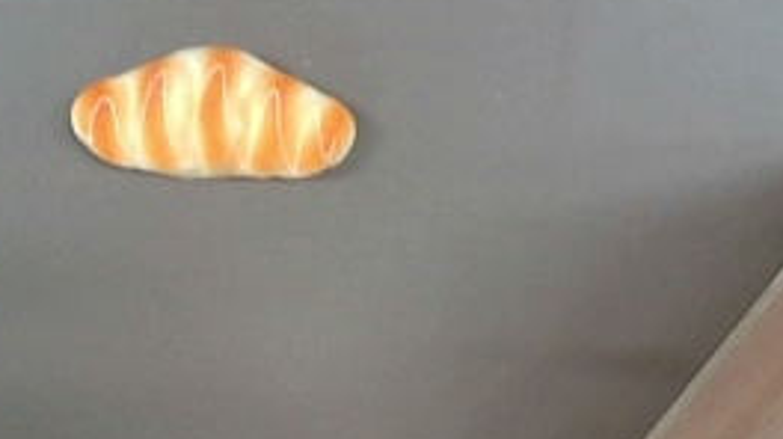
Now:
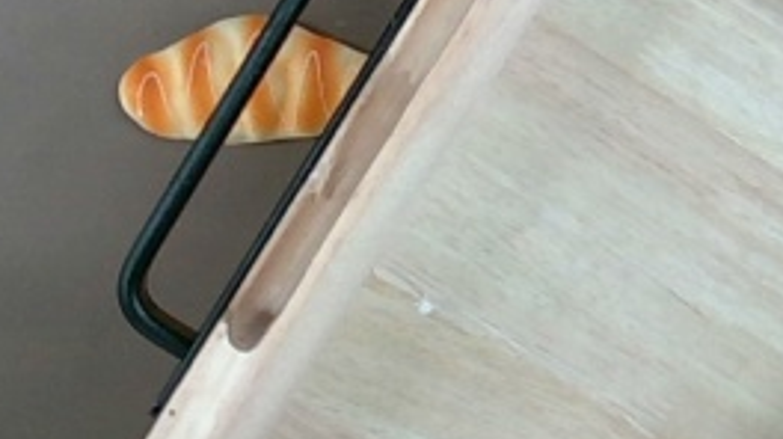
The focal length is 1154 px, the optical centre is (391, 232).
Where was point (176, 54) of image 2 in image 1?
[132, 82]
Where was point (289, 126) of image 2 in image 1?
[245, 163]
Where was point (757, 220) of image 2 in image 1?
moved
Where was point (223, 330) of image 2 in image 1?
moved
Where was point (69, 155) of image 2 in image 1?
[17, 174]
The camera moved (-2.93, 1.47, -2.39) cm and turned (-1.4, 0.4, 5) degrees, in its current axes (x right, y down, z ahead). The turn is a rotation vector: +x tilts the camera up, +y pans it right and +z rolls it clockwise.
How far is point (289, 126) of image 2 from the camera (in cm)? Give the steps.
In image 1: (245, 163)
Lens distortion: small
Without the rotation = (245, 163) rotated by (1.4, -0.4, -5) degrees = (230, 148)
Shift in x = 230 - 289 = -59 px
Pixels from centre = 230 - 391 = -161 px
Depth = (focal length · move right - pixels from centre · move ahead) / shift = (1154 · (-2.93) - (-161) · (-2.39)) / (-59) = (-3381.22 - 384.79) / (-59) = -3766.01 / (-59) = 63.8 cm
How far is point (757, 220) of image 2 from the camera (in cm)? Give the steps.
In image 1: it moved, so can't triangulate
Depth by eye ≈ 40.8 cm
